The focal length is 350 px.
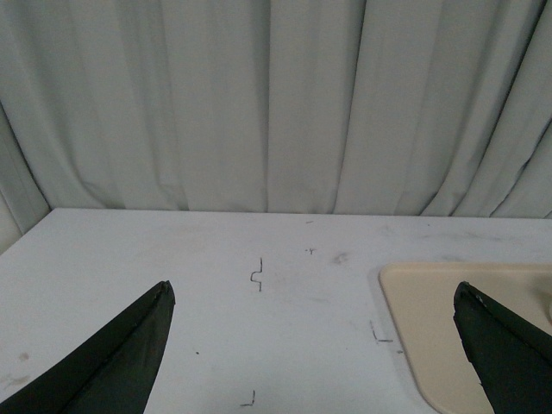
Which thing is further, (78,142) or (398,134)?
(78,142)

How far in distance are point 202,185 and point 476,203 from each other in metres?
0.48

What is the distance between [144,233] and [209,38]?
319mm

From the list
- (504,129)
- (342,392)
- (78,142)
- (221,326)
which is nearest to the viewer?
(342,392)

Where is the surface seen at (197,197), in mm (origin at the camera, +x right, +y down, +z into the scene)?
(-138, -25, 605)

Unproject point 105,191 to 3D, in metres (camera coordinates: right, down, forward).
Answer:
(-0.304, -0.036, 0.611)

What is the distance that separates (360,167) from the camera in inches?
21.85

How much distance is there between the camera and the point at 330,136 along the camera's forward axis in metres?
0.53

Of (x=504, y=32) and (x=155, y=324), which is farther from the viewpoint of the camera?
(x=504, y=32)

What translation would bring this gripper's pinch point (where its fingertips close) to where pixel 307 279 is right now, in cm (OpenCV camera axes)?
(3.5, 7.2, 37.9)

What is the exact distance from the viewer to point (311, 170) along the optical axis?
1.853ft

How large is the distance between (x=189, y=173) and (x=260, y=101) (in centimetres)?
17.1

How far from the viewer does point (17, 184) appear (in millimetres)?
552

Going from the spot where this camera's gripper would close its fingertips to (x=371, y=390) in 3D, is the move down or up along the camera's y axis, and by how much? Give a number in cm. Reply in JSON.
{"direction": "down", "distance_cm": 15.6}

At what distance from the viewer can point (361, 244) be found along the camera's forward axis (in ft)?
1.81

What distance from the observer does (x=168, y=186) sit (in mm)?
596

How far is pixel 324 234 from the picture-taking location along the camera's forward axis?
57.4cm

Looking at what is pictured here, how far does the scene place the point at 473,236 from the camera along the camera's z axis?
57.7 cm

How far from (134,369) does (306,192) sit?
528mm

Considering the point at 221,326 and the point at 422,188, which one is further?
the point at 422,188

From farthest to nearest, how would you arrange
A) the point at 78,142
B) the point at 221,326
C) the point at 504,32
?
the point at 78,142 > the point at 504,32 > the point at 221,326

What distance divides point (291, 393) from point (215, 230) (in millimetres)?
308

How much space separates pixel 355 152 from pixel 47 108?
18.48 inches

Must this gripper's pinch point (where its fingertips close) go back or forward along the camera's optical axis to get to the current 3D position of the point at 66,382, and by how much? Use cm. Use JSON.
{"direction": "back", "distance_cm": 3.9}

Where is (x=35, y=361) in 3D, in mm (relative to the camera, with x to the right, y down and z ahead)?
(-257, 160, 365)

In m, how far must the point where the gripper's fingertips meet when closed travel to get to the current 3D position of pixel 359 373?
0.30

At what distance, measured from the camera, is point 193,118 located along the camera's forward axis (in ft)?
1.67
